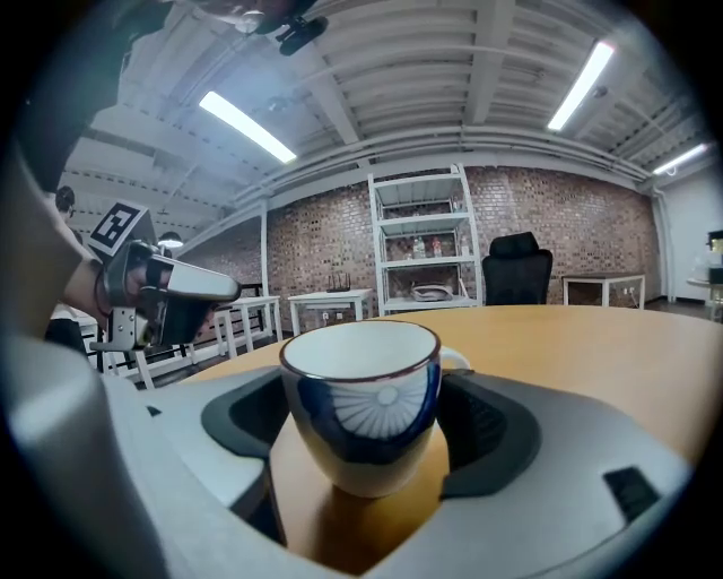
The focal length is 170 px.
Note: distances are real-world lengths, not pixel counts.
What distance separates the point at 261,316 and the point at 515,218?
4.249 m

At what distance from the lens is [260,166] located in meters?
2.281

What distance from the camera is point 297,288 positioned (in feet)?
8.857

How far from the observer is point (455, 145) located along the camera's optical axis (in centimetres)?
161.6

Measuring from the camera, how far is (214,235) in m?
3.467

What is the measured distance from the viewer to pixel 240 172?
7.108ft

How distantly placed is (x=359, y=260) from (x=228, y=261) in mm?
3214

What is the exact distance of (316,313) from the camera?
2301 mm

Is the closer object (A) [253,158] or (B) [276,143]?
(B) [276,143]

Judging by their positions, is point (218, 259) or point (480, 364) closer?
point (480, 364)

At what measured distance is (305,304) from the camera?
1.705 m

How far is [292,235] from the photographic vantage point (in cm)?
270.5

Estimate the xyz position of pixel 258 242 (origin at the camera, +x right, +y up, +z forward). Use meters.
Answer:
(-2.057, 0.847, 2.978)

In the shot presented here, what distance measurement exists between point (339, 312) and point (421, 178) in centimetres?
197.3

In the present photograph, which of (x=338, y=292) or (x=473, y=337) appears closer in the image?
(x=473, y=337)

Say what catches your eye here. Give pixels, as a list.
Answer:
- cup (362, 395)

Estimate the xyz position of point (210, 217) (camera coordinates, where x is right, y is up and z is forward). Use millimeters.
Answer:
(-3578, 1599, 3045)

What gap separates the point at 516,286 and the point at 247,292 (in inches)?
150.98
